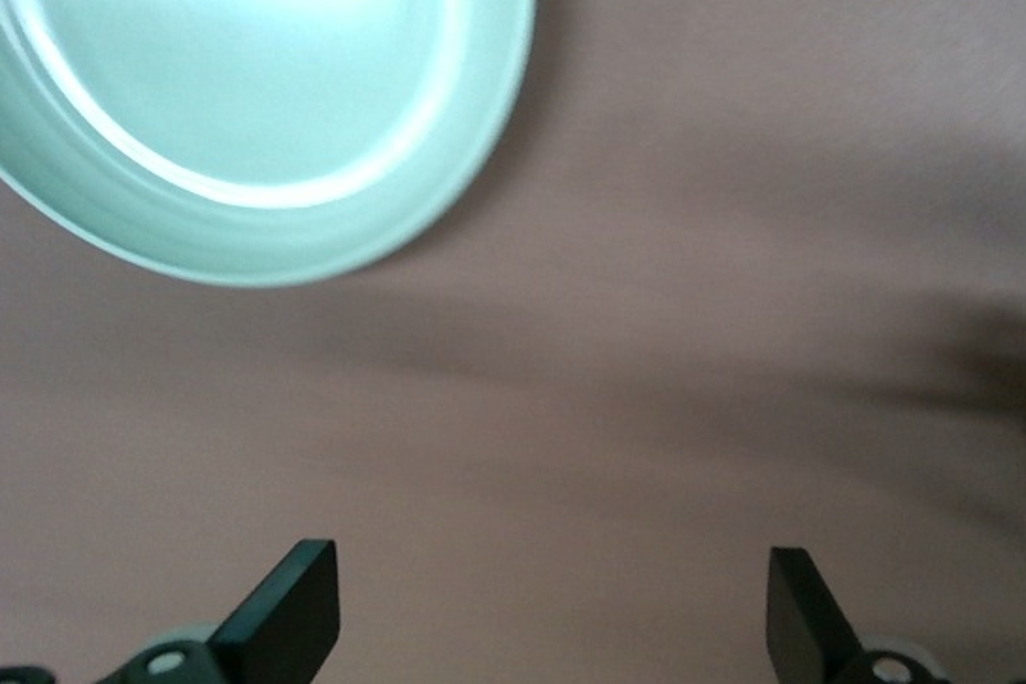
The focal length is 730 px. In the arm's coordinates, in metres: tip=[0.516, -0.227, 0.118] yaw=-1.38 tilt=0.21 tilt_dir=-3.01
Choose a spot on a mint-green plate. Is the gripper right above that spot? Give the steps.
Mint-green plate: pixel (261, 49)
Where the gripper would land: (576, 378)
Gap right in the picture ~ -0.100 m
Gap up in the picture ~ 0.122 m
Picture right, in the arm's axes = (cos(yaw), sin(yaw)) = (cos(-1.38), sin(-1.38)) = (0.190, -0.982)
Picture up, in the arm's axes = (-sin(yaw), cos(yaw)) = (0.982, 0.190)
Move = gap right * picture right + gap up * picture up = -0.100 * (0.190, -0.982) + 0.122 * (0.982, 0.190) = (0.101, 0.121) m
Goal = tip + move = (0.516, -0.227) + (0.101, 0.121) = (0.617, -0.106) m
Distance to move = sqrt(0.101**2 + 0.121**2) = 0.158 m
Lined up (within 0.02 m)? 0.158 >= 0.02, so no
